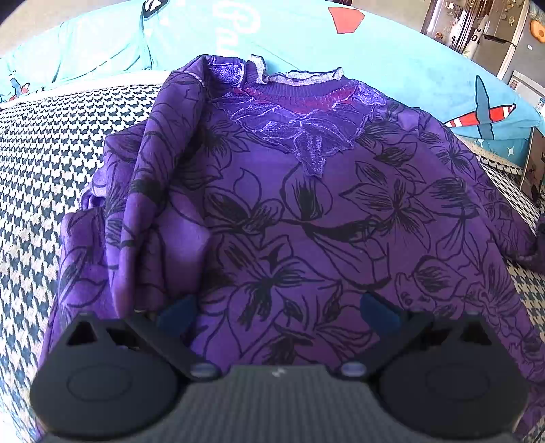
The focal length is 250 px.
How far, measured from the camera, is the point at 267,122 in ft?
0.892

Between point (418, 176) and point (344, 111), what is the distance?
142 millimetres

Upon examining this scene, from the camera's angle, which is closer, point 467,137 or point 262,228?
point 262,228

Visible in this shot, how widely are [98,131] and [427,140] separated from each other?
0.450m

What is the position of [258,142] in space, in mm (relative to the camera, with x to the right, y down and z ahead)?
(-21, -96, 252)

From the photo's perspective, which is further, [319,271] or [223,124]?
[223,124]

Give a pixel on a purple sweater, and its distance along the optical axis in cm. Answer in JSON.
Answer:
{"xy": [307, 222], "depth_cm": 20.6}

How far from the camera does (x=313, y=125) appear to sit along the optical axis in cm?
27.9

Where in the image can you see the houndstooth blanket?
(44, 143)

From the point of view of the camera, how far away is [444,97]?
326mm

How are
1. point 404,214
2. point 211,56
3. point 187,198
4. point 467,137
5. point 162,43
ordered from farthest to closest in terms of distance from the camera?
point 467,137
point 162,43
point 211,56
point 404,214
point 187,198

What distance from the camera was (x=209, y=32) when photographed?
304 millimetres

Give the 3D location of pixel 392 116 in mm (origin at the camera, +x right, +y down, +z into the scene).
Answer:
(171, -178, 322)

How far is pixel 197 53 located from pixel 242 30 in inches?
3.30

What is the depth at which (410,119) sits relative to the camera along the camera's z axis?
12.25 inches

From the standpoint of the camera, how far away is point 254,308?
6.21 inches

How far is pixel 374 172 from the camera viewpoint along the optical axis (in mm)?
251

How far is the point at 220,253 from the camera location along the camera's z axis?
0.172 meters

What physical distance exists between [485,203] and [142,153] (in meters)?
0.381
